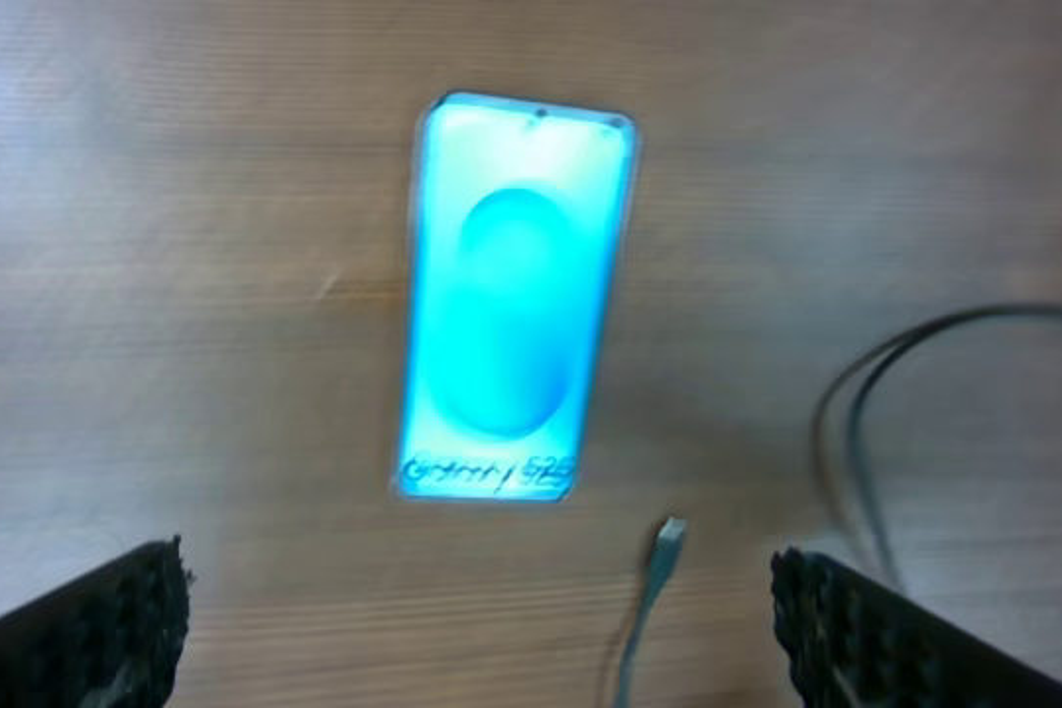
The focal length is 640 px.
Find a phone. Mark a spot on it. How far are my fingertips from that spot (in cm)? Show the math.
Where the fingertips would meet: pixel (487, 582), depth: about 9.5 cm
Phone: pixel (522, 160), depth: about 21.4 cm
Ahead = object depth - fingertip depth = 21.4 - 9.5 = 11.9 cm
Right of the fingertips: about 1.0 cm
Down from the fingertips: about -10.0 cm
Straight-line distance = sqrt(ahead^2 + right^2 + down^2) = sqrt(11.9^2 + 1.0^2 + (-10.0)^2) = 15.6 cm
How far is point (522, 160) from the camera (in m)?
0.214
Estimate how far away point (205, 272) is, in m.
0.217
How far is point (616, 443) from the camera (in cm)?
26.1
